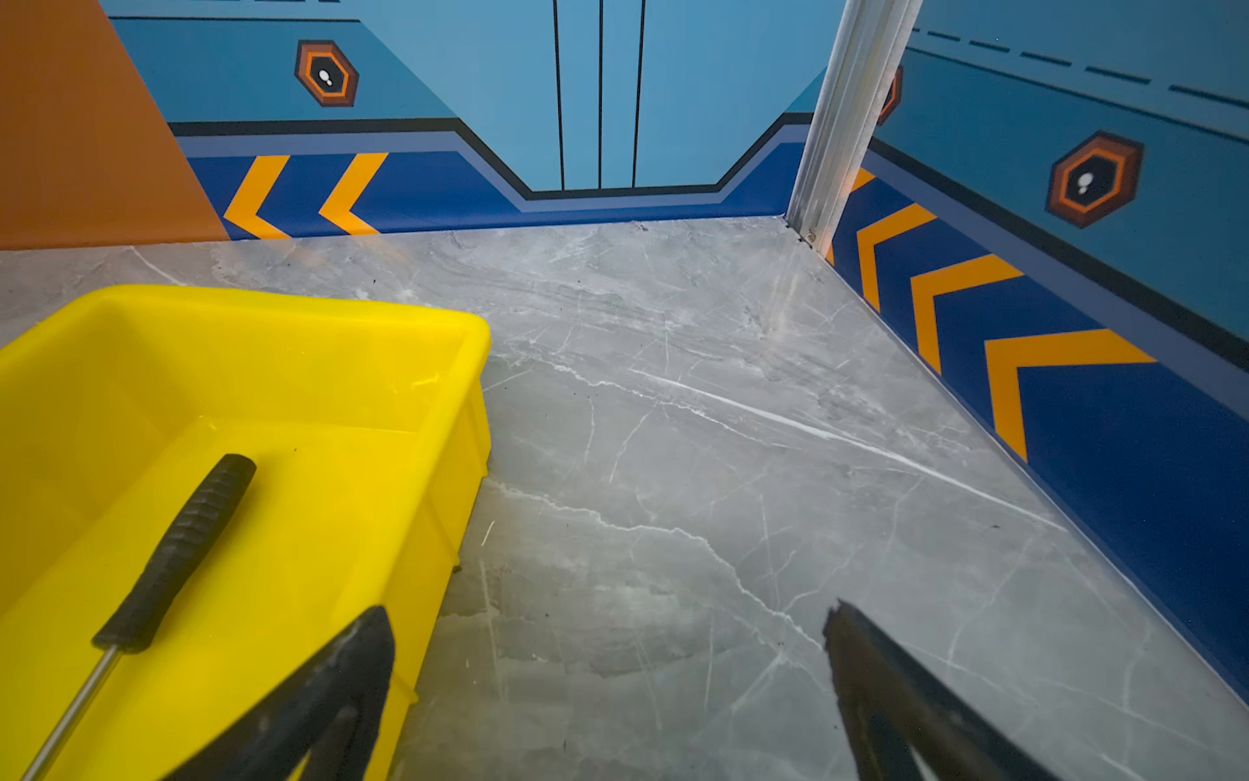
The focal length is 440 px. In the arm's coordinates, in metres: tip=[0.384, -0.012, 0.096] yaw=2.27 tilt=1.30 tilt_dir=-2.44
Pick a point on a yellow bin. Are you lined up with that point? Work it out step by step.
Yellow bin: at (153, 381)
Going straight down, the gripper lands at: (610, 733)
Error right in the picture ≈ -0.221 m
Error up in the picture ≈ 0.116 m
Picture right, in the arm's axes = (cos(yaw), sin(yaw)) = (cos(2.27), sin(2.27)) = (-0.644, 0.765)
Picture up, in the arm's axes = (-sin(yaw), cos(yaw)) = (-0.765, -0.644)
Move = error right · picture right + error up · picture up = -0.221 · (-0.644, 0.765) + 0.116 · (-0.765, -0.644) = (0.054, -0.244) m
New position = tip + move = (0.384, -0.012) + (0.054, -0.244) = (0.438, -0.256) m
Length of the move = √(0.054² + (-0.244)²) = 0.250 m
Lined up (within 0.02 m)? 0.250 ≥ 0.02, so no
